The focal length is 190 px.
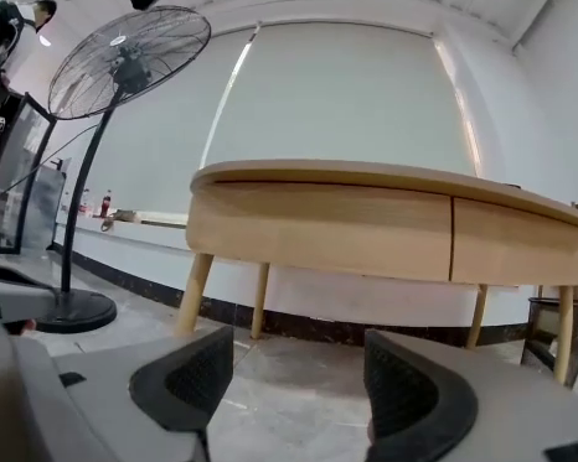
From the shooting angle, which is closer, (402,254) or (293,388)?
(402,254)

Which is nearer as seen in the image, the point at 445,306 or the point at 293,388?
the point at 293,388

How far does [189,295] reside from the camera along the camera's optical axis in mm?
307

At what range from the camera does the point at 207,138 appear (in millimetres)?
1163

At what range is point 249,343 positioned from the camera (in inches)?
23.19

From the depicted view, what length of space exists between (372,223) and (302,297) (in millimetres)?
546

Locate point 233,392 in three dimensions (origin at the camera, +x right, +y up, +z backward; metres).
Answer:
(-0.129, -0.362, -0.335)

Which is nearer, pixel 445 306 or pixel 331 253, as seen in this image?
pixel 331 253

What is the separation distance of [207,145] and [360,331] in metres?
1.36

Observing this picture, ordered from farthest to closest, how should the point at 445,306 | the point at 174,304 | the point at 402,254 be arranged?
1. the point at 174,304
2. the point at 445,306
3. the point at 402,254

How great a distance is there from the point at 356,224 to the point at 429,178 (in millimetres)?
109

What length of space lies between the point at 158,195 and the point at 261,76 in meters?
1.16

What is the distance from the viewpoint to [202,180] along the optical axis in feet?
0.95

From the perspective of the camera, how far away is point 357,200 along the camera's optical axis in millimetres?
234

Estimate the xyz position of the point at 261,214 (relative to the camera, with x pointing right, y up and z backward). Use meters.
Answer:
(-0.039, 0.023, -0.261)

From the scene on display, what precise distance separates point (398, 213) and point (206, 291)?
0.80 metres

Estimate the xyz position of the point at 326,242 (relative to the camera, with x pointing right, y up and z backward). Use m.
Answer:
(0.048, -0.014, -0.235)

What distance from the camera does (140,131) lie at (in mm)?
1342

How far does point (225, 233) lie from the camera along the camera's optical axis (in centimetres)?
27.0

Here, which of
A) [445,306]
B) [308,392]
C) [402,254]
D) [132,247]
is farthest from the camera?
[132,247]

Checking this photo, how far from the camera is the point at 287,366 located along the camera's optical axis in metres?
0.47

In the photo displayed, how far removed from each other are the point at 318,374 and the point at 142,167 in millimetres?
1741

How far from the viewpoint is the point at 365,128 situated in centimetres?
99.4
